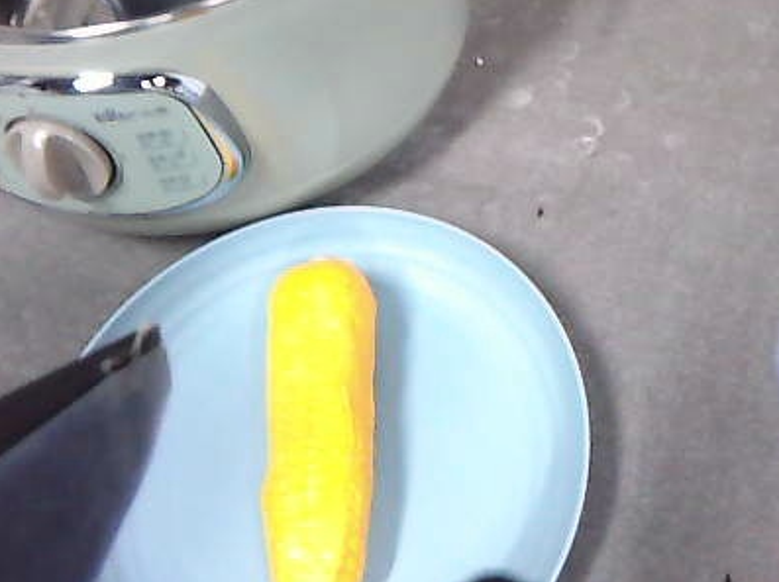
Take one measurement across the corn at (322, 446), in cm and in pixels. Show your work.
Physical size ≈ 3.5 cm
Edge pixels: (268, 445), (370, 448)
Size in pixels = √((370 − 268)² + (448 − 445)²) = 102 px
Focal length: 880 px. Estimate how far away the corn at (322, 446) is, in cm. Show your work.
Depth = focal length × physical size ÷ size in pixels = 880 × 3.5 ÷ 102 = 30.2 cm
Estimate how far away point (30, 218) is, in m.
0.422
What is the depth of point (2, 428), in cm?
9.4
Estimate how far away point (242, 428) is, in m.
0.341
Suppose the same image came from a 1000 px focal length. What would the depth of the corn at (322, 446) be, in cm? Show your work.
Depth = focal length × physical size ÷ size in pixels = 1000 × 3.5 ÷ 102 = 34.3 cm
